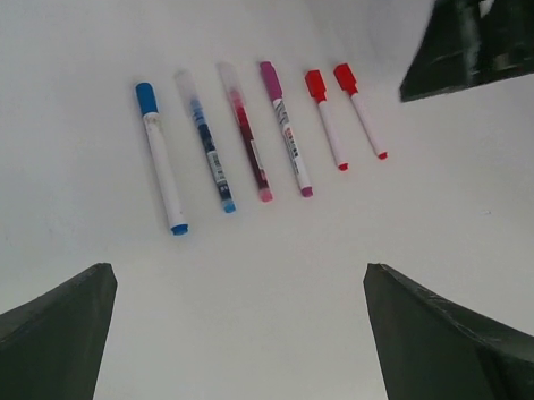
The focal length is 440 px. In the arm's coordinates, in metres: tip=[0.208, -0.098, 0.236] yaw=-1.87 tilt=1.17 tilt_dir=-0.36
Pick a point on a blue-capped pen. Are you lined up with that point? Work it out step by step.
Blue-capped pen: pixel (186, 85)
Going straight down, the gripper lands at: (196, 320)
Offset right in the image ≈ -0.016 m
Offset up in the image ≈ 0.217 m
Image right, in the arm's axes = (cos(yaw), sin(yaw)) = (cos(-1.87), sin(-1.87)) = (-0.295, -0.956)
Image up, in the arm's axes = (-sin(yaw), cos(yaw)) = (0.956, -0.295)
Move = offset right * image right + offset up * image up = -0.016 * (-0.295, -0.956) + 0.217 * (0.956, -0.295) = (0.212, -0.049) m
Target = tip + move = (0.208, -0.098) + (0.212, -0.049) = (0.420, -0.147) m
Distance to move = sqrt(0.212^2 + (-0.049)^2) = 0.218 m
Lined up (within 0.02 m)? 0.218 >= 0.02, so no
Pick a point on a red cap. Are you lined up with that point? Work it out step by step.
Red cap: pixel (345, 76)
Going straight down, the gripper lands at: (196, 320)
Offset right in the image ≈ 0.142 m
Offset up in the image ≈ 0.241 m
Image right, in the arm's axes = (cos(yaw), sin(yaw)) = (cos(-1.87), sin(-1.87)) = (-0.295, -0.956)
Image up, in the arm's axes = (-sin(yaw), cos(yaw)) = (0.956, -0.295)
Move = offset right * image right + offset up * image up = 0.142 * (-0.295, -0.956) + 0.241 * (0.956, -0.295) = (0.189, -0.207) m
Target = tip + move = (0.208, -0.098) + (0.189, -0.207) = (0.397, -0.305) m
Distance to move = sqrt(0.189^2 + (-0.207)^2) = 0.280 m
Lined up (within 0.02 m)? 0.280 >= 0.02, so no
